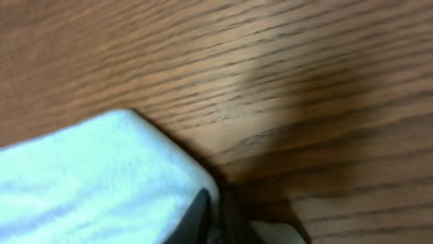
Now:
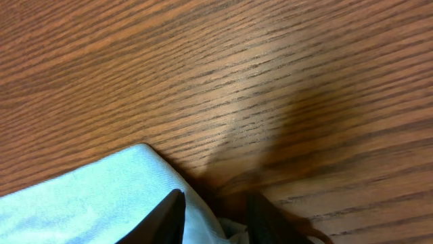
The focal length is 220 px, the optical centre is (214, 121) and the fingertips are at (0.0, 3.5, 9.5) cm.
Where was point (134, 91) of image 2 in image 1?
[130, 29]
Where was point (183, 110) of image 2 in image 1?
[188, 55]
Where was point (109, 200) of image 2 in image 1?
[93, 169]
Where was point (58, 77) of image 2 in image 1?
[38, 10]
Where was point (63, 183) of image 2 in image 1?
[41, 146]
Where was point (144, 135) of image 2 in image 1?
[139, 84]
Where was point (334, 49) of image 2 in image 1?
out of view
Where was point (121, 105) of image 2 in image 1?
[113, 46]
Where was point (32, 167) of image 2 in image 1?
[10, 117]
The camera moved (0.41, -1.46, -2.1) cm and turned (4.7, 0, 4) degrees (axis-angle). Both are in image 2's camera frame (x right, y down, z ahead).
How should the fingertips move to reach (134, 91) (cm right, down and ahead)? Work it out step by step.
In image 1: (130, 29)
Lens distortion: small
Without the rotation = (130, 29) rotated by (-4.7, 0, -4) degrees = (127, 55)
Parallax in y = 55 - 91 = -36 px
Pixels from centre = 55 - 121 = -66 px
Depth = (focal length * move down - pixels from centre * move ahead) / parallax = (220 * (-1.46) - (-66) * (-2.1)) / (-36) = (-321.2 - 138.6) / (-36) = -459.8 / (-36) = 12.8 cm
Right of the camera = (x - centre x) * depth / focal length = (134 - 214) * 12.8 / 220 = -4.7 cm
Down from the camera = (y - centre y) * depth / focal length = (91 - 121) * 12.8 / 220 = -1.7 cm
From the fingertips = (right, down, depth) - fingertips = (-4.7, -1.7, 12.8) - (0.0, 3.5, 9.5) = (-4.7, -5.2, 3.3) cm
Is that point where the fingertips would close? no
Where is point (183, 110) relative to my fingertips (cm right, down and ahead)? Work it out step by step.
In image 1: (188, 55)
Lens distortion: small
Without the rotation = (188, 55) rotated by (-4.7, 0, -4) degrees = (185, 76)
Parallax in y = 76 - 110 = -34 px
Pixels from centre = 76 - 121 = -45 px
Depth = (focal length * move down - pixels from centre * move ahead) / parallax = (220 * (-1.46) - (-45) * (-2.1)) / (-34) = (-321.2 - 94.5) / (-34) = -415.7 / (-34) = 12.2 cm
Right of the camera = (x - centre x) * depth / focal length = (183 - 214) * 12.2 / 220 = -1.7 cm
Down from the camera = (y - centre y) * depth / focal length = (110 - 121) * 12.2 / 220 = -0.6 cm
From the fingertips = (right, down, depth) - fingertips = (-1.7, -0.6, 12.2) - (0.0, 3.5, 9.5) = (-1.7, -4.1, 2.7) cm
Is that point where the fingertips would close? no
